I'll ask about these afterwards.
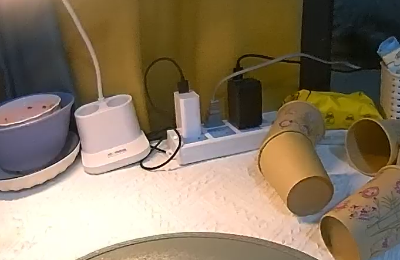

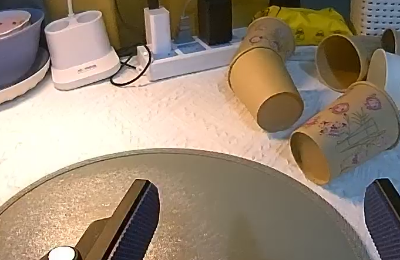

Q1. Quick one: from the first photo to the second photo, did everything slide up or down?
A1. up

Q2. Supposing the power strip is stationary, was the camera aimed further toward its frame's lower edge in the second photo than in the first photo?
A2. yes

